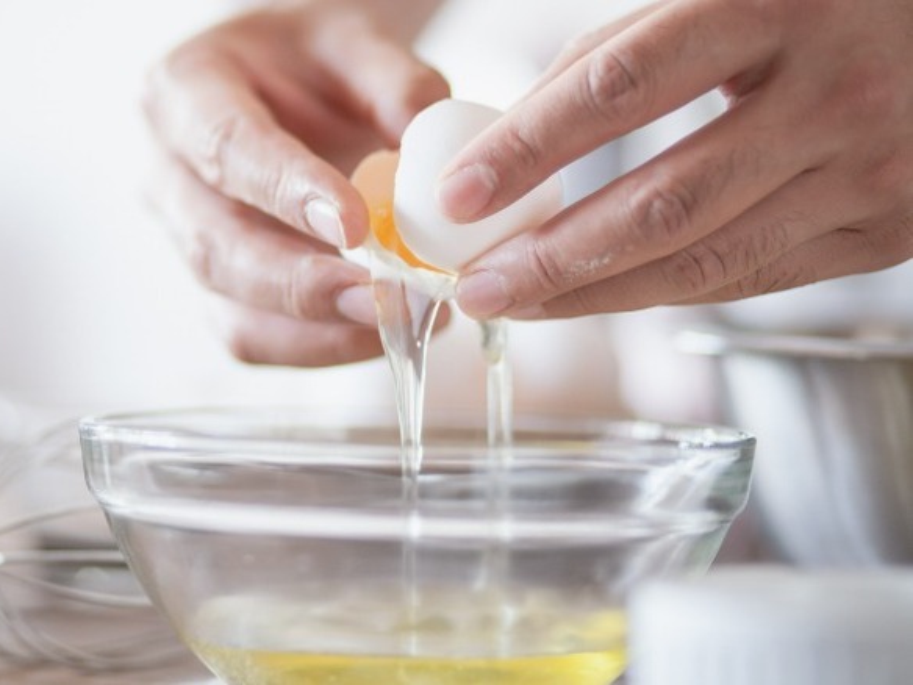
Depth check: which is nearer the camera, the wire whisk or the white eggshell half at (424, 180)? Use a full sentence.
Weighing the wire whisk against the white eggshell half at (424, 180) for camera distance, the nearer is the white eggshell half.
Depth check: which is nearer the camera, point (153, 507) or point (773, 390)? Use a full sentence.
Weighing point (153, 507) against point (773, 390) for camera distance, the nearer is point (153, 507).
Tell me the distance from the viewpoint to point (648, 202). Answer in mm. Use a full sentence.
The depth at point (648, 202) is 563 millimetres.
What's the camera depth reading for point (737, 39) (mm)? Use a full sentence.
The estimated depth of point (737, 39) from the camera is 555 millimetres.
